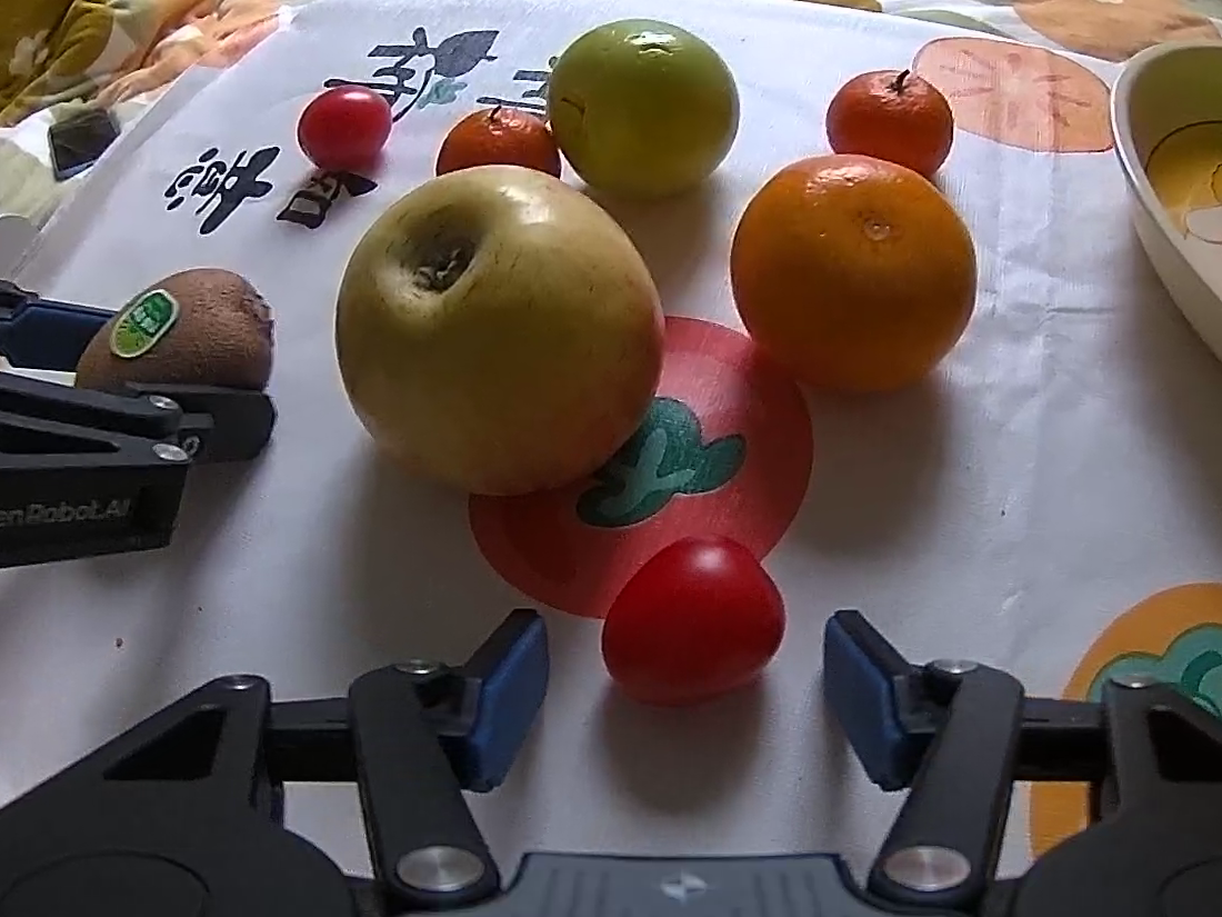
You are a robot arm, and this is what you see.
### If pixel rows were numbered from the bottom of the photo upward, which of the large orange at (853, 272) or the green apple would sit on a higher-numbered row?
the green apple

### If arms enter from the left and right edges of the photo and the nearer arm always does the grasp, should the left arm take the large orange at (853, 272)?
no

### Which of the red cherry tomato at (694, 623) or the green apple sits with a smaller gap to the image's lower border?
the red cherry tomato

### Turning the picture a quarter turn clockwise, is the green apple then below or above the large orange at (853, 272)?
above

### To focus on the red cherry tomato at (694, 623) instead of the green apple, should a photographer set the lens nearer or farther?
nearer

